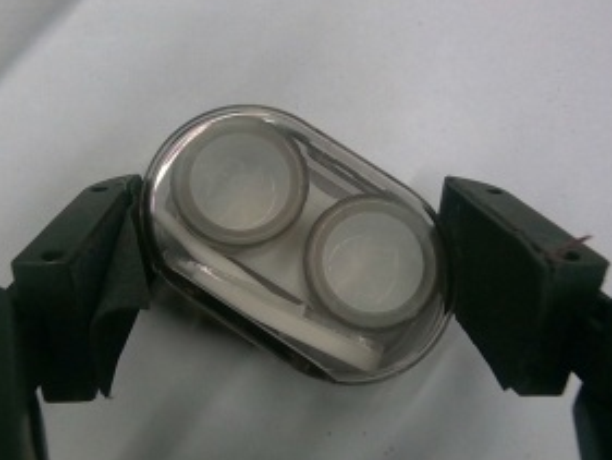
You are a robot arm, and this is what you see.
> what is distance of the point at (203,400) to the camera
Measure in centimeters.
Roughly 9.9 centimeters.
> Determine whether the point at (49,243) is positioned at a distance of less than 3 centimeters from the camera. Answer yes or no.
No.
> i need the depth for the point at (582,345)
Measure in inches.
Depth: 2.8 inches.
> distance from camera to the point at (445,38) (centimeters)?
Close to 12.0 centimeters.
